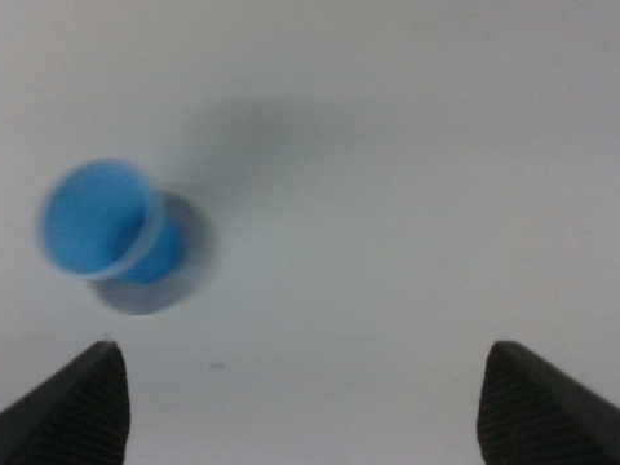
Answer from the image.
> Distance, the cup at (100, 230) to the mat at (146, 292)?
about 0.056 meters
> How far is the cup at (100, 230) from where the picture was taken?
about 0.357 meters
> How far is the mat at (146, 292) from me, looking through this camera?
about 0.387 meters
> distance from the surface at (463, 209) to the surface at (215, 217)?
about 0.162 meters
